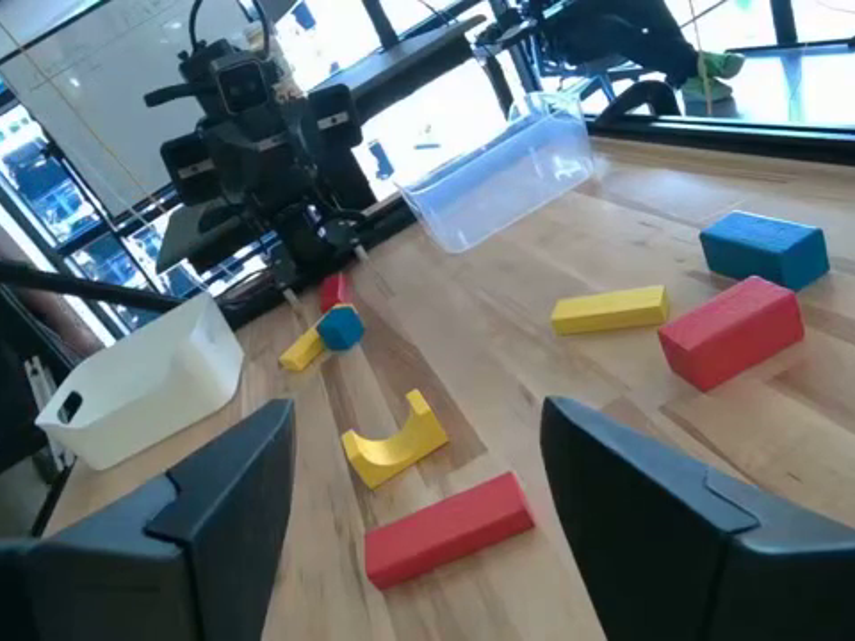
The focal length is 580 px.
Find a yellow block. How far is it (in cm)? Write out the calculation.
Position in the image: (385, 456)
Endpoints: (353, 464), (433, 414)
Size in pixels = √((433 − 353)² + (464 − 414)²) = 94 px
Physical size ≈ 6.0 cm
Depth = focal length × physical size ÷ size in pixels = 580 × 6.0 ÷ 94 = 37.0 cm
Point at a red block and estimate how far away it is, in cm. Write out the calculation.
Position in the image: (729, 335)
Endpoints: (714, 298), (751, 363)
Size in pixels = √((751 − 714)² + (363 − 298)²) = 75 px
Physical size ≈ 3.8 cm
Depth = focal length × physical size ÷ size in pixels = 580 × 3.8 ÷ 75 = 29.4 cm
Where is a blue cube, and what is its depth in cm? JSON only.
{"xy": [757, 246], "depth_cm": 33.0}
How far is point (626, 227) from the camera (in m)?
0.485
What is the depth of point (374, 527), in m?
0.344
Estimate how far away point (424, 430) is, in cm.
37.0
